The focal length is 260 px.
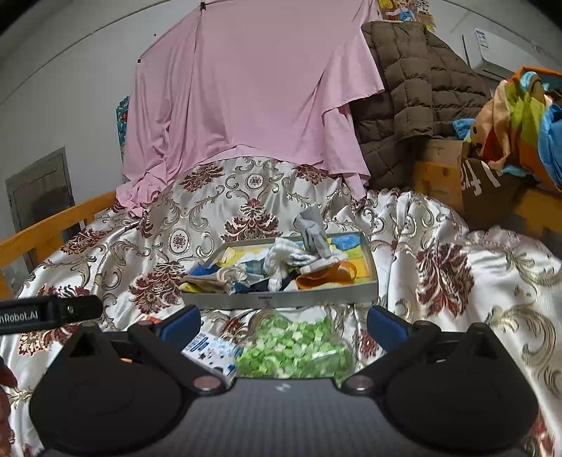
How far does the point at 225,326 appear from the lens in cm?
40.2

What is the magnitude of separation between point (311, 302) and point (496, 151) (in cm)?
43.4

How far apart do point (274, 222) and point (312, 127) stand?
59.3 cm

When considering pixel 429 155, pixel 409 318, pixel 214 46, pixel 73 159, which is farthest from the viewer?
pixel 73 159

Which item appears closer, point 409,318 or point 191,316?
point 191,316

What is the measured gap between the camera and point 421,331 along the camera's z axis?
8.2cm

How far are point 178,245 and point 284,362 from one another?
50.0cm

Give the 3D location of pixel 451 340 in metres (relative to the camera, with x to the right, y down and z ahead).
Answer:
(0.062, 0.035, 0.078)

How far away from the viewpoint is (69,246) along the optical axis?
50.2 cm

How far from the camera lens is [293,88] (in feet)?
3.41

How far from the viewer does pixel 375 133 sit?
32.12 inches

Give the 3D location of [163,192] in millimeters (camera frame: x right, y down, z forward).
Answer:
(-440, -191, 865)

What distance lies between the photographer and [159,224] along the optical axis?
2.377 ft

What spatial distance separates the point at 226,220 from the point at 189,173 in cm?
32.0

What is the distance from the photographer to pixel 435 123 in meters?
0.61

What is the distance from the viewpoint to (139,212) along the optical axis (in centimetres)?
79.7

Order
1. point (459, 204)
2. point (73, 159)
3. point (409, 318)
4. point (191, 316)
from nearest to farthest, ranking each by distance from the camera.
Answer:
1. point (191, 316)
2. point (409, 318)
3. point (459, 204)
4. point (73, 159)

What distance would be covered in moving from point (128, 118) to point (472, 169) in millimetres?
1443

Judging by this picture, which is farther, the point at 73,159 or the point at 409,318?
the point at 73,159

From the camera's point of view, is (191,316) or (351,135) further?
(351,135)

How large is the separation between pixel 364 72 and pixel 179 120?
851 millimetres

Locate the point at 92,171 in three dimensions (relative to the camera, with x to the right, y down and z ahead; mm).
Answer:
(-1165, -447, 1222)

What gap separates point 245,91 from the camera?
104.5 centimetres
